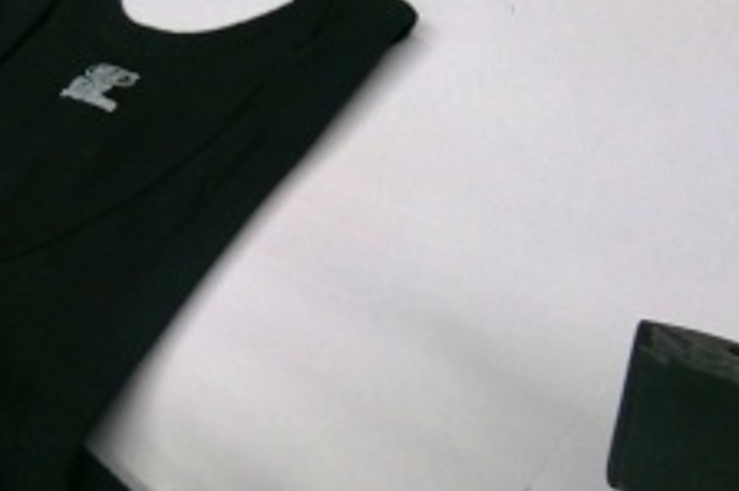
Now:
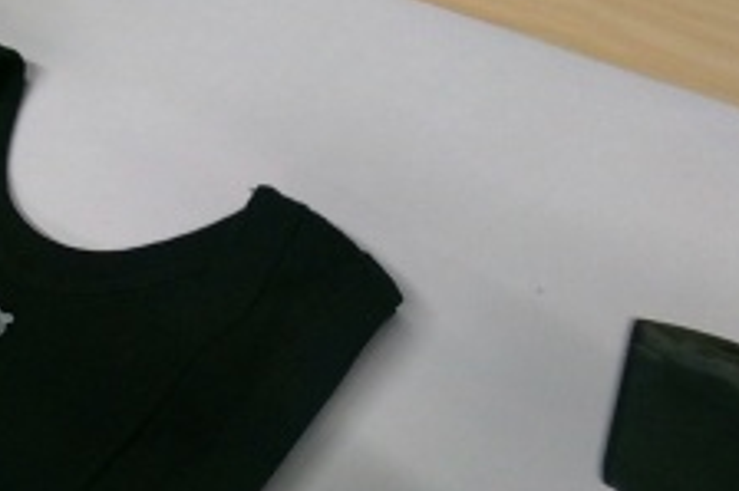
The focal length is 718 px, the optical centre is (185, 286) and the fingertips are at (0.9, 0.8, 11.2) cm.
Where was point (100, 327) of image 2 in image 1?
[204, 68]
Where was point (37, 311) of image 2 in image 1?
[155, 70]
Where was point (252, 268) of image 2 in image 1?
[307, 19]
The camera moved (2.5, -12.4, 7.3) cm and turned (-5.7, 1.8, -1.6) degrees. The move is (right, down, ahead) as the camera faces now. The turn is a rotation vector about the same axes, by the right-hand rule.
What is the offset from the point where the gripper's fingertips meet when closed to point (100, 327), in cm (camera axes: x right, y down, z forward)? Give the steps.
In image 1: (204, 68)
Lens distortion: small
Without the rotation = (204, 68) rotated by (5.7, -1.8, 1.6) degrees = (189, -12)
Disparity in y = -12 - 327 = -339 px
Pixels from centre = -12 - 286 = -298 px
Depth = (focal length * move down - pixels from centre * move ahead) / disparity = (718 * (-12.4) - (-298) * 7.3) / (-339) = (-8903.2 - (-2175.4)) / (-339) = -6727.8 / (-339) = 19.8 cm
Right of the camera = (x - centre x) * depth / focal length = (100 - 185) * 19.8 / 718 = -2.3 cm
Down from the camera = (y - centre y) * depth / focal length = (327 - 286) * 19.8 / 718 = 1.1 cm
From the fingertips = (right, down, depth) - fingertips = (-2.3, 1.1, 19.8) - (0.9, 0.8, 11.2) = (-3.2, 0.3, 8.6) cm
Would closing now pinch that exact spot? no
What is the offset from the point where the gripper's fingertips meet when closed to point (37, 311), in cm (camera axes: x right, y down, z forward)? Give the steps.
In image 1: (155, 70)
Lens distortion: small
Without the rotation = (155, 70) rotated by (5.7, -1.8, 1.6) degrees = (138, -12)
Disparity in y = -12 - 311 = -323 px
Pixels from centre = -12 - 286 = -298 px
Depth = (focal length * move down - pixels from centre * move ahead) / disparity = (718 * (-12.4) - (-298) * 7.3) / (-323) = (-8903.2 - (-2175.4)) / (-323) = -6727.8 / (-323) = 20.8 cm
Right of the camera = (x - centre x) * depth / focal length = (37 - 185) * 20.8 / 718 = -4.3 cm
Down from the camera = (y - centre y) * depth / focal length = (311 - 286) * 20.8 / 718 = 0.7 cm
From the fingertips = (right, down, depth) - fingertips = (-4.3, 0.7, 20.8) - (0.9, 0.8, 11.2) = (-5.2, -0.1, 9.6) cm
Would closing now pinch that exact spot? no
